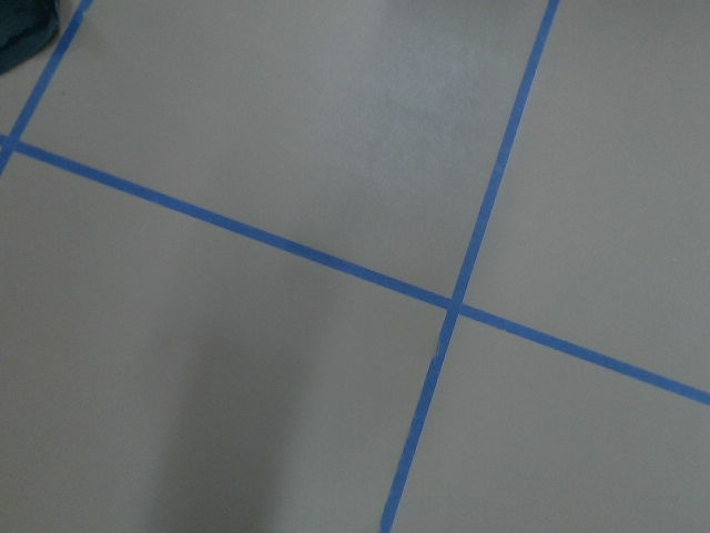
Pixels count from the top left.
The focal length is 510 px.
Tell me the distance between the point at (160,154) and the point at (513,149). [m] Answer: 0.310 m
Estimate the distance between the camera and the point at (303,253). [m] Answer: 0.431 m
Estimate the distance that separates the point at (338,44) and the point at (253,366). [m] Answer: 0.296 m
I'm checking: the point at (338,44) further than 0.2 m from the camera? Answer: yes
Are the camera and the point at (537,191) separated by more than 0.2 m? Answer: yes
how far is the point at (326,261) from the point at (537,191) in real life
[m] Answer: 0.198 m
